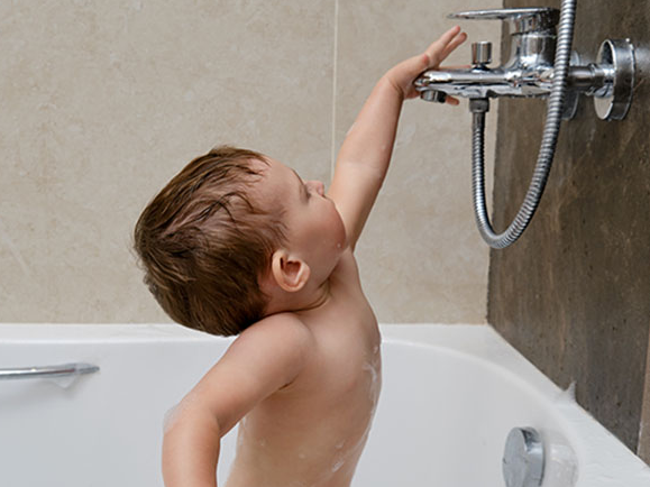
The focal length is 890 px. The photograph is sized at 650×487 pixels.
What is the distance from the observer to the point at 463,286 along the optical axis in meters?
1.46

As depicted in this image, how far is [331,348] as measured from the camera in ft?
3.00

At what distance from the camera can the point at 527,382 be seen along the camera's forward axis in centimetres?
116

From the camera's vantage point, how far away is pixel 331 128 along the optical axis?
141cm

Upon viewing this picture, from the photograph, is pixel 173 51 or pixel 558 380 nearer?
pixel 558 380

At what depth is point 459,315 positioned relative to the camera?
1470 millimetres

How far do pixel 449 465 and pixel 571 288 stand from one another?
0.35 meters

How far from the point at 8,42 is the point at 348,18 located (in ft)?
1.70

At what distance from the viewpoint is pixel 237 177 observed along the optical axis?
32.8 inches

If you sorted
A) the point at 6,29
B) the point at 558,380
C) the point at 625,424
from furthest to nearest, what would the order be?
the point at 6,29
the point at 558,380
the point at 625,424

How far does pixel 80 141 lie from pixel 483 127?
0.65 meters

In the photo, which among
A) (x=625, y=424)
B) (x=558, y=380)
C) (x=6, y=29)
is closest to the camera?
(x=625, y=424)

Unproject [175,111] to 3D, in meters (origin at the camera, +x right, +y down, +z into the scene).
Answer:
(-0.23, -0.21, 1.40)

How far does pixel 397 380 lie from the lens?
4.45 feet

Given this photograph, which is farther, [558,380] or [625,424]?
[558,380]

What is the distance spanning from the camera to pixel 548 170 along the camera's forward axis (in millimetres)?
921

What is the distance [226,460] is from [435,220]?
0.50m

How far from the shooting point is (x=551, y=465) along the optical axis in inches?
39.1

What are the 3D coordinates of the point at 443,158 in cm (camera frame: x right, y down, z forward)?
(19, -13, 141)

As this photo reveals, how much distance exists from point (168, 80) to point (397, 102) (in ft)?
1.49

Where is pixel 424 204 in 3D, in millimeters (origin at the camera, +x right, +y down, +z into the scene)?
(160, -62, 1427)

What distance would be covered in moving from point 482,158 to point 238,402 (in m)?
0.50
